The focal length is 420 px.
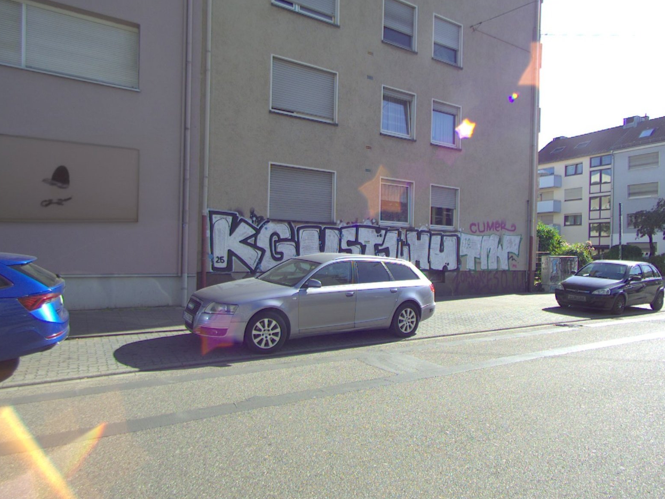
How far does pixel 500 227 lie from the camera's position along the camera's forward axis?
16.2 m

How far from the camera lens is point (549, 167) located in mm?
51365

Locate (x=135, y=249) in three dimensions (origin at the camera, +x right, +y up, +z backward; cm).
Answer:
(-446, 0, -942)

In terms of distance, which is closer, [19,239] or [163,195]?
[19,239]

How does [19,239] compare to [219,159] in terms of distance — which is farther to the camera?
[219,159]

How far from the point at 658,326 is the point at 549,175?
1767 inches

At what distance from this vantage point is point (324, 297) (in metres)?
6.93

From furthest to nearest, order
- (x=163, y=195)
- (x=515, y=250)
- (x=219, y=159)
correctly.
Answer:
(x=515, y=250)
(x=219, y=159)
(x=163, y=195)

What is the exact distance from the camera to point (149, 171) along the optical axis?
31.3ft

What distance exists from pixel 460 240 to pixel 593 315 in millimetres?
4935

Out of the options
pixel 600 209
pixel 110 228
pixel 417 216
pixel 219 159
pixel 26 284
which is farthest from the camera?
pixel 600 209

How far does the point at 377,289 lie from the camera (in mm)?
7524

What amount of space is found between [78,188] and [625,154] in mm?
49640

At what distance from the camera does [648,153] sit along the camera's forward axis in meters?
42.5

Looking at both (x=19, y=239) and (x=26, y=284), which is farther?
(x=19, y=239)

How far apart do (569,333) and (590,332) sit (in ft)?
2.04

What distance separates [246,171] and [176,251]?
2645mm

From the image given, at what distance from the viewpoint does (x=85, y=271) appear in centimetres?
890

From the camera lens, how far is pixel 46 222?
336 inches

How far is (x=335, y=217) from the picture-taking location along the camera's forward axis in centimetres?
1227

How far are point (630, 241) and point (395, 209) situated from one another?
130ft

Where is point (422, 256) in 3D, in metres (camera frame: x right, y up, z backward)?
(2.97, -0.22, -14.15)

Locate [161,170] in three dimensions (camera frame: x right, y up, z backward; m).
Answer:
(-3.96, 1.76, -9.67)
